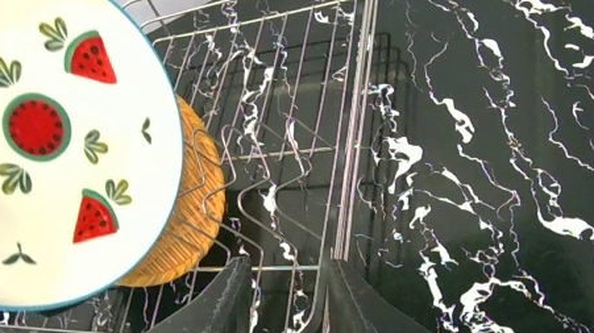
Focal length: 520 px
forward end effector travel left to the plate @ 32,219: 11 cm
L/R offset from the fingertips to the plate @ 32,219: left: 15 cm
